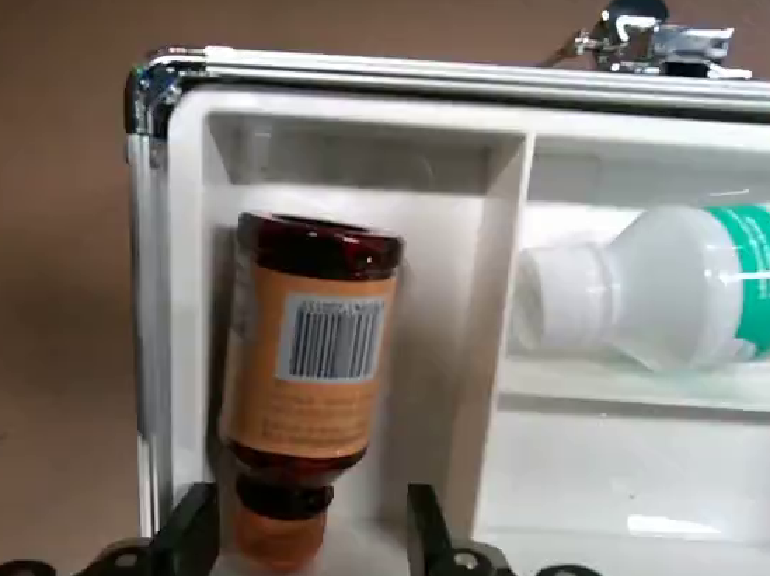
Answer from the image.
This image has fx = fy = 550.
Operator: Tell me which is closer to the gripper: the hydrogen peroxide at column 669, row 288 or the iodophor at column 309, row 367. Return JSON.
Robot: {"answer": "iodophor"}
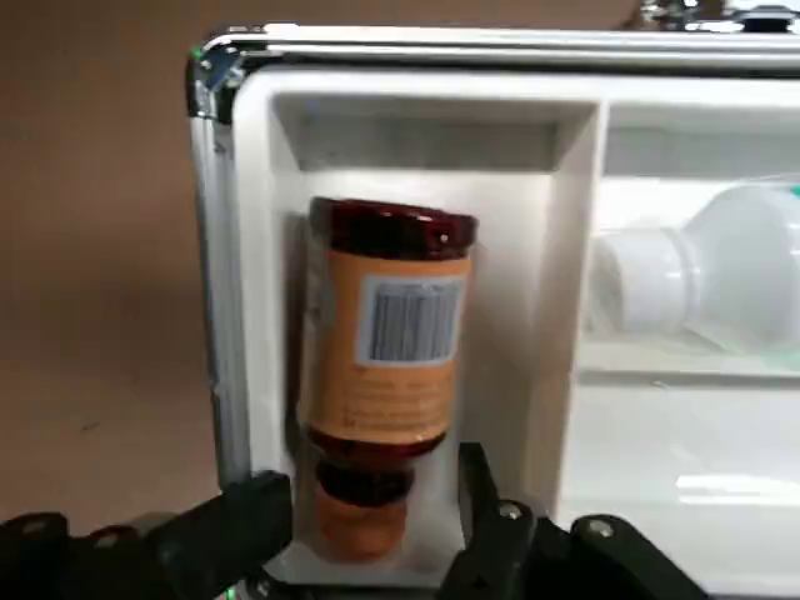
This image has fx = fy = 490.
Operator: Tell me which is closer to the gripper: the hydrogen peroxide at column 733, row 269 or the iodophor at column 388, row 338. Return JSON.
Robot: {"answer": "iodophor"}
